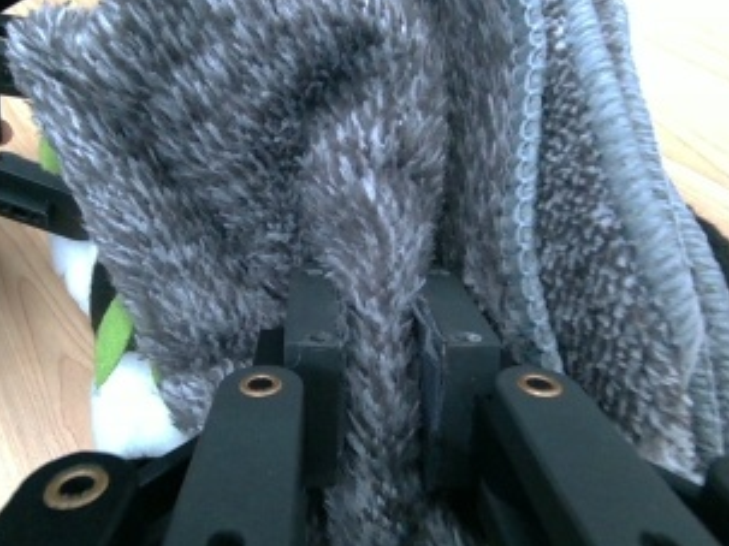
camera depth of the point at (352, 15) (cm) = 9
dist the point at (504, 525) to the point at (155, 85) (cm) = 9
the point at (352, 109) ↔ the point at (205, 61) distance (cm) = 3
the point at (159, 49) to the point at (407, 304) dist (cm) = 6
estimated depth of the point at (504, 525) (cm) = 7
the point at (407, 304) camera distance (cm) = 9
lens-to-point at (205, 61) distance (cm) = 9
